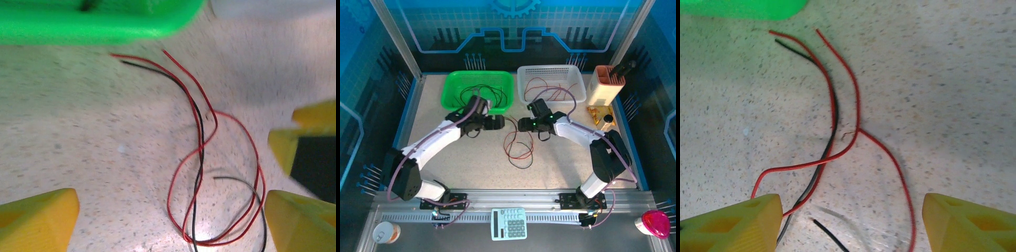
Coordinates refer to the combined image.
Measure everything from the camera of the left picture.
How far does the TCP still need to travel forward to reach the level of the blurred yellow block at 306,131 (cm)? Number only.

6.8

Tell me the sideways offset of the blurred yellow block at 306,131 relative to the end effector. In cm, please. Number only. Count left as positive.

-10.1

